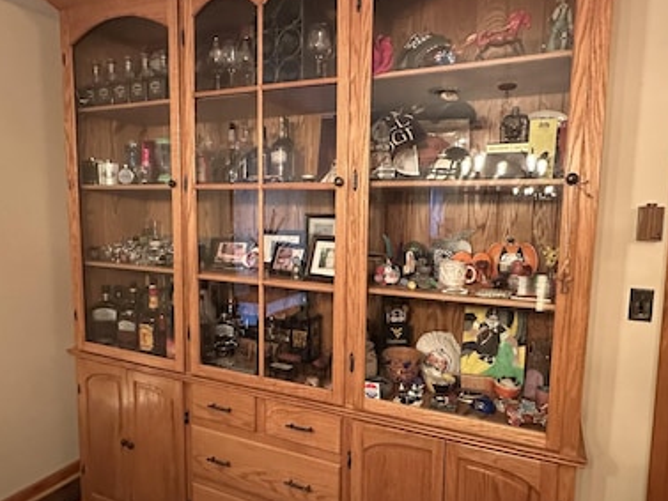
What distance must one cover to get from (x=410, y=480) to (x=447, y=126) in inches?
47.3

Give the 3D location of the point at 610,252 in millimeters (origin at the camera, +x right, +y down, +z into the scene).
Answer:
(976, 8, 1541)

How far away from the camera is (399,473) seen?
147 centimetres

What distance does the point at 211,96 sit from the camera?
1.75 meters

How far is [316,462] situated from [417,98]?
1.33 meters

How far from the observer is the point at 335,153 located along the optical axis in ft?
5.16

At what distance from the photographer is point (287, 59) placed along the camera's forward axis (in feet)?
5.33

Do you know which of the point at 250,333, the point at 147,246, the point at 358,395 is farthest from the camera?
the point at 147,246

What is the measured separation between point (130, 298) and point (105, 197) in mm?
499

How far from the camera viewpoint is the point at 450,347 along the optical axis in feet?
5.22

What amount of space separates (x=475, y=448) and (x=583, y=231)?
2.39 feet

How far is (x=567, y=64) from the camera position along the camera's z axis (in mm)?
1239

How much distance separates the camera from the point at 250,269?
5.87 ft

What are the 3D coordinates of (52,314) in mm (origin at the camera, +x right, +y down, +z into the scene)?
(-1473, 338, 2383)

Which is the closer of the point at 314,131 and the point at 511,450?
the point at 511,450

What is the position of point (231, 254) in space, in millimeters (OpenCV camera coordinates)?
(-419, 17, 1846)

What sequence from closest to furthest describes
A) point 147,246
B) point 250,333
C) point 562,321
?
point 562,321 < point 250,333 < point 147,246

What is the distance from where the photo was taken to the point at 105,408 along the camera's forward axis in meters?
2.09

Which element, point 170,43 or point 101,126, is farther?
point 101,126

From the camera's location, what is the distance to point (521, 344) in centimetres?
149

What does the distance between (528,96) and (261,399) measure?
4.64 feet

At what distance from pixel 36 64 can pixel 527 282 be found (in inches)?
97.0
